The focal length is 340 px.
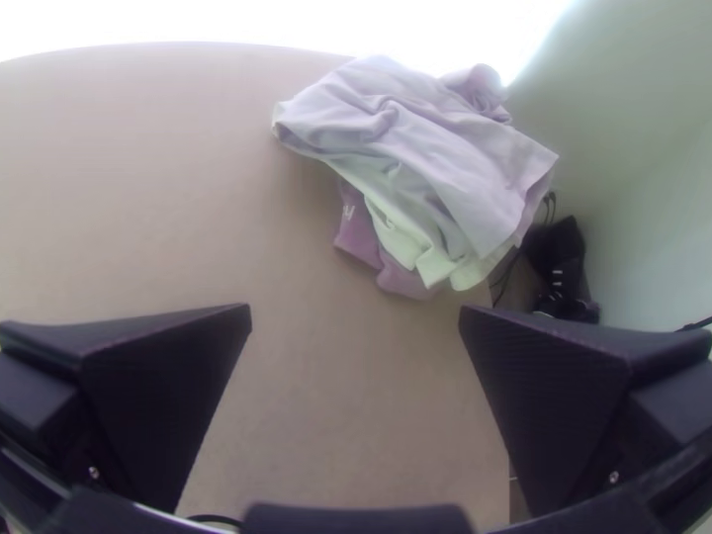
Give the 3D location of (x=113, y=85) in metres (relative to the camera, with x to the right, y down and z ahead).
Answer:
(-0.356, -0.249, 0.345)

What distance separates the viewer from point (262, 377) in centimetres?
28.6

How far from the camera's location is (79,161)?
29.8cm

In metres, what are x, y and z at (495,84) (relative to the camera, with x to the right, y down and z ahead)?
(0.167, -0.211, 0.334)

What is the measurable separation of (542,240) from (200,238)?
159.1 cm

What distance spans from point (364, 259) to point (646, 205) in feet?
4.886

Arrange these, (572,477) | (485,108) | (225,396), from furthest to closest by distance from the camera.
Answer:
(485,108), (225,396), (572,477)

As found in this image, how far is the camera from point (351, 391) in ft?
0.993

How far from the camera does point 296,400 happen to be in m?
0.287

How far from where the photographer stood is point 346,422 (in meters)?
0.290

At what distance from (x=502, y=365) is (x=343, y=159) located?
0.282 metres

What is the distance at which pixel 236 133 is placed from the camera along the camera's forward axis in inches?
14.55

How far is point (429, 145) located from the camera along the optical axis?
282 mm

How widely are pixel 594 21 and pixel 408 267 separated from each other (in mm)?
790

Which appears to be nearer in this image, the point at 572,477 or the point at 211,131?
the point at 572,477

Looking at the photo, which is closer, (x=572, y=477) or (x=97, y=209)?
(x=572, y=477)

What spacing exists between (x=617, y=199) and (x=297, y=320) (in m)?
1.623

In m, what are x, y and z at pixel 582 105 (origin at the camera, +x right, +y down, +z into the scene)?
(0.690, -0.464, 0.769)

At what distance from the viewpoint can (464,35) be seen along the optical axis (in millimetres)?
608

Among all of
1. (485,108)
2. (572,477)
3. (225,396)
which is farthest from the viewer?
(485,108)

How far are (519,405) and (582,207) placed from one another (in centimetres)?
165.1

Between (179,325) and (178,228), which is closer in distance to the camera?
(179,325)

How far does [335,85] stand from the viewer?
13.04 inches
